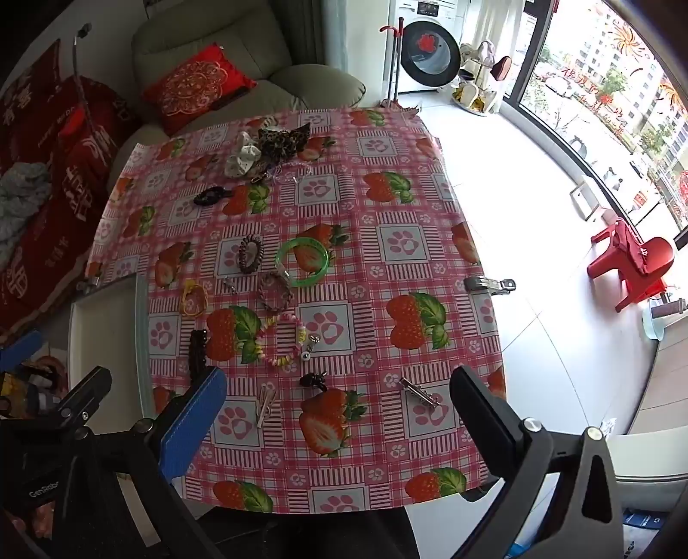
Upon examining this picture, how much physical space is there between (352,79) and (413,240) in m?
0.769

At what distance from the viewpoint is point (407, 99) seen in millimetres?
1562

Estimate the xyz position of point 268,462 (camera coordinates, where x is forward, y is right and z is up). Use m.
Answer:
(0.280, -0.087, -0.215)

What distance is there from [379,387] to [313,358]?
92 millimetres

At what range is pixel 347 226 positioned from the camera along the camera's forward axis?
40.5 centimetres

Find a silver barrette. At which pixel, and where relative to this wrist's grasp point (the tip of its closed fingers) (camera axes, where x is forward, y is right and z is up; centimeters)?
(419, 394), offset (17.6, 10.3, -9.0)

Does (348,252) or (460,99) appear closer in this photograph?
(348,252)

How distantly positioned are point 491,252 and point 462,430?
38.94 inches

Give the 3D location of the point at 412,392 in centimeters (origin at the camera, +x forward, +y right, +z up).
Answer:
(30.8, 9.6, -12.5)

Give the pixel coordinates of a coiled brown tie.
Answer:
(250,254)

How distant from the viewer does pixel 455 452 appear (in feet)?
0.912

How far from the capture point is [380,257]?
1.261ft

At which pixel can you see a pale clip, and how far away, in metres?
(265, 404), 0.307 metres

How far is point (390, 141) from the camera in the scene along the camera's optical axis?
1.618 feet

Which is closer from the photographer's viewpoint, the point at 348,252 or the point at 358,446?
the point at 358,446

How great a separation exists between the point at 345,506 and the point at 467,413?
28.2 cm

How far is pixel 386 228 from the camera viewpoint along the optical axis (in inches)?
15.93

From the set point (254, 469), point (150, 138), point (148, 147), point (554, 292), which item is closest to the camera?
point (254, 469)

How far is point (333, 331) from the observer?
344mm

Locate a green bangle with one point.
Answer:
(303, 260)

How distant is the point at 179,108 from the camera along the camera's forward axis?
716mm

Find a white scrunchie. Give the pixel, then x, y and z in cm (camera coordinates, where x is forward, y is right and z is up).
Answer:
(241,159), at (43.4, -18.1, 25.4)

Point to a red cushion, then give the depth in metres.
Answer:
(196,86), 0.711 metres
